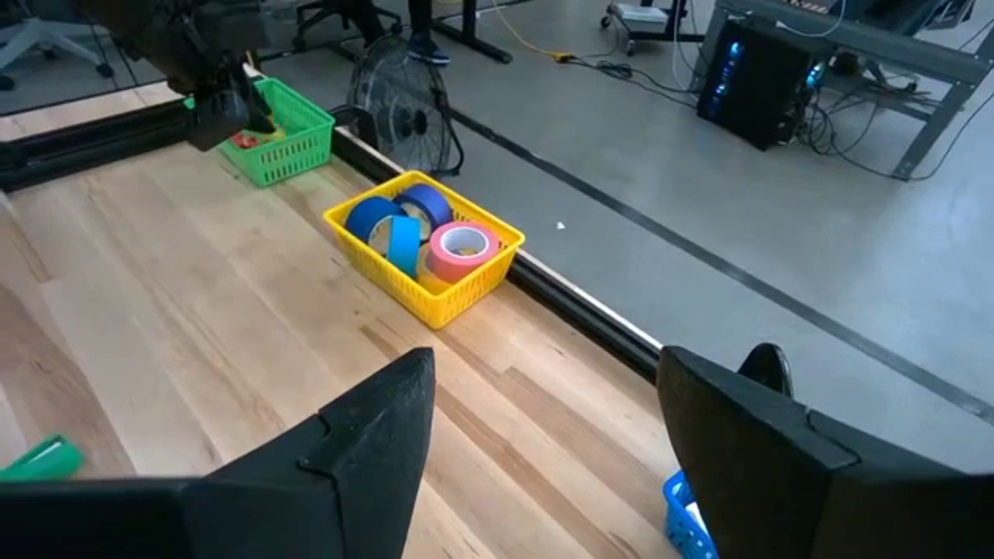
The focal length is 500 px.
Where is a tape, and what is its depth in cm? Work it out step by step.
Location: (412, 229)
Edges: (401, 271), (406, 218)
Apparent size = sqrt((406 - 401)^2 + (271 - 218)^2) = 53 px
True size: about 4.7 cm
Distance from the camera = focal length * true size / apparent size = 500 * 4.7 / 53 = 44.3 cm
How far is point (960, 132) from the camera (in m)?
2.855
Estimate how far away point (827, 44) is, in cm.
228.7
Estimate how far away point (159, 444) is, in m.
0.345
